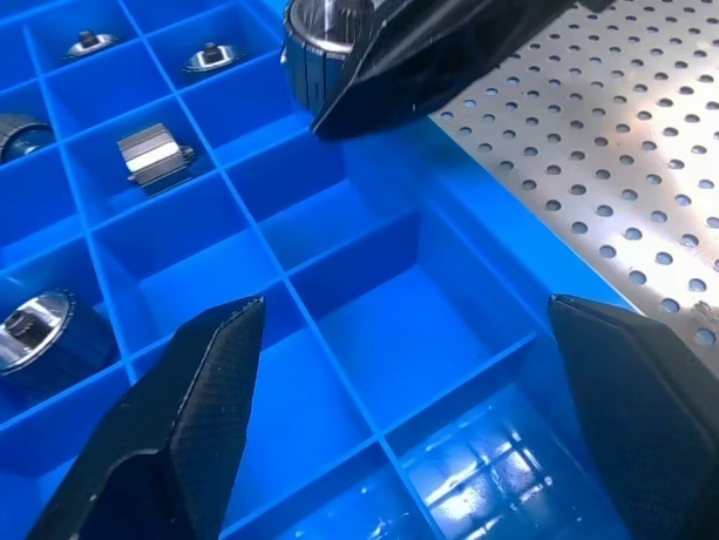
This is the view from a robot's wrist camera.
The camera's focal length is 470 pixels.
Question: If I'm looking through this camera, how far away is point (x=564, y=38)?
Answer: Approximately 10.8 inches

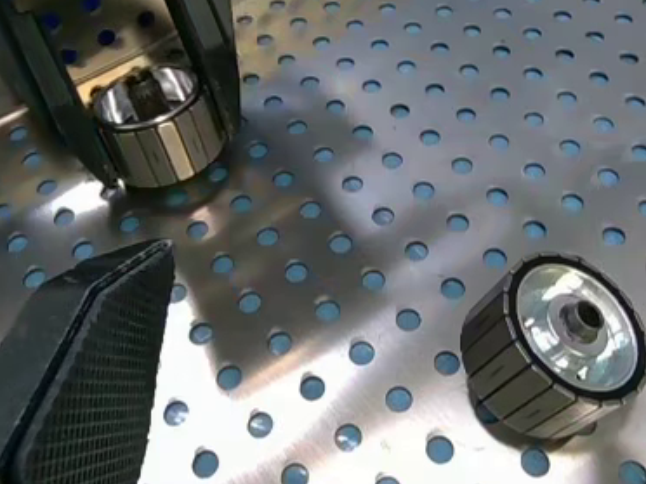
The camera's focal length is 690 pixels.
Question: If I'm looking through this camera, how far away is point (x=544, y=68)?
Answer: Approximately 9.1 inches

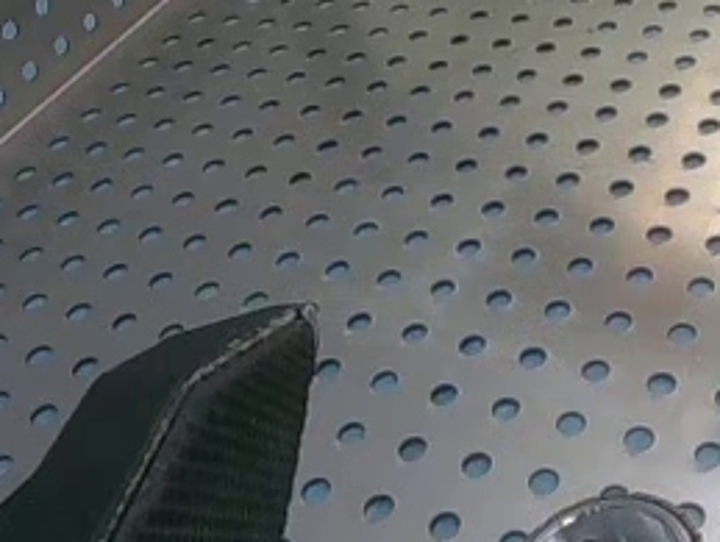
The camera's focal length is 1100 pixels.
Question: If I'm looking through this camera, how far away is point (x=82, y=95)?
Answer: Approximately 15.4 inches

